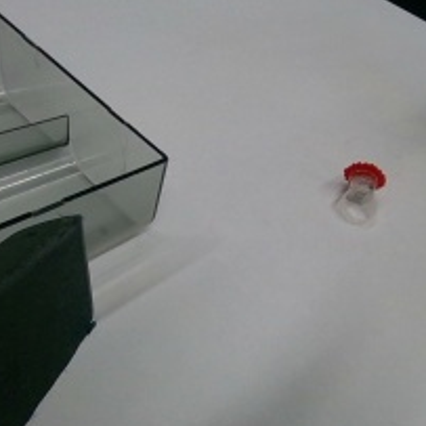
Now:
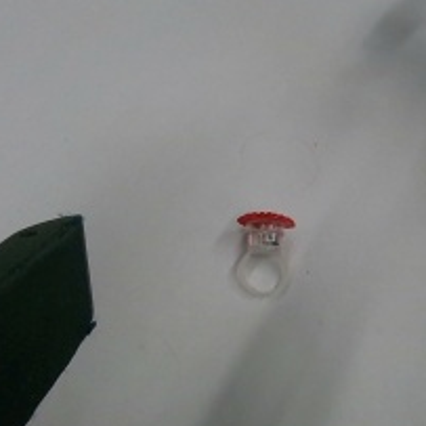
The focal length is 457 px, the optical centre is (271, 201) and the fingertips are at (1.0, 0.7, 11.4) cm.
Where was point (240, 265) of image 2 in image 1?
[339, 202]
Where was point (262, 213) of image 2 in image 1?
[366, 164]
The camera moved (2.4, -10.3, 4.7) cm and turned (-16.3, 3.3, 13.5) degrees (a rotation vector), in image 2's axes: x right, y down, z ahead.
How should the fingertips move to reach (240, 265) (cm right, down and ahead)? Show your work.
Match in image 1: (339, 202)
Lens distortion: small
Without the rotation = (339, 202) rotated by (16.3, -3.3, -13.5) degrees = (297, 56)
Parallax in y = 56 − 265 = -209 px
Pixels from centre = 56 − 201 = -145 px
Depth = (focal length × move down − pixels from centre × move ahead) ÷ parallax = (457 × (-10.3) − (-145) × 4.7) ÷ (-209) = (-4707.1 − (-681.5)) ÷ (-209) = -4025.6 ÷ (-209) = 19.3 cm
Right of the camera = (x − centre x) × depth ÷ focal length = (240 − 271) × 19.3 ÷ 457 = -1.3 cm
Down from the camera = (y − centre y) × depth ÷ focal length = (265 − 201) × 19.3 ÷ 457 = 2.7 cm
Offset = (right, down, depth) − fingertips = (-1.3, 2.7, 19.3) − (1.0, 0.7, 11.4) = (-2.3, 2.0, 7.9) cm
Between the fingers? no
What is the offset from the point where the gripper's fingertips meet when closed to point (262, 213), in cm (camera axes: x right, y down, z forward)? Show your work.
Match in image 1: (366, 164)
Lens distortion: small
Without the rotation = (366, 164) rotated by (16.3, -3.3, -13.5) degrees = (317, 8)
Parallax in y = 8 − 213 = -205 px
Pixels from centre = 8 − 201 = -193 px
Depth = (focal length × move down − pixels from centre × move ahead) ÷ parallax = (457 × (-10.3) − (-193) × 4.7) ÷ (-205) = (-4707.1 − (-907.1)) ÷ (-205) = -3800 ÷ (-205) = 18.5 cm
Right of the camera = (x − centre x) × depth ÷ focal length = (262 − 271) × 18.5 ÷ 457 = -0.4 cm
Down from the camera = (y − centre y) × depth ÷ focal length = (213 − 201) × 18.5 ÷ 457 = 0.5 cm
Offset = (right, down, depth) − fingertips = (-0.4, 0.5, 18.5) − (1.0, 0.7, 11.4) = (-1.4, -0.2, 7.1) cm
Between the fingers? no
